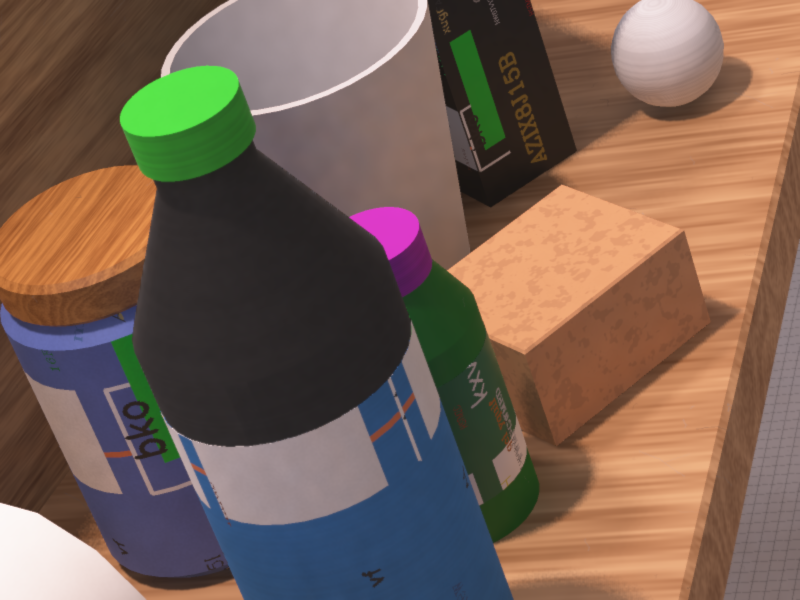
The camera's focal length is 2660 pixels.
For the box at [581, 305] versus the bottle at [292, 370], closer to the camera is the bottle.
The true width of the box at [581, 305] is 7.1 cm.
The ball at [667, 51] has a depth from the camera of 92.2 cm.
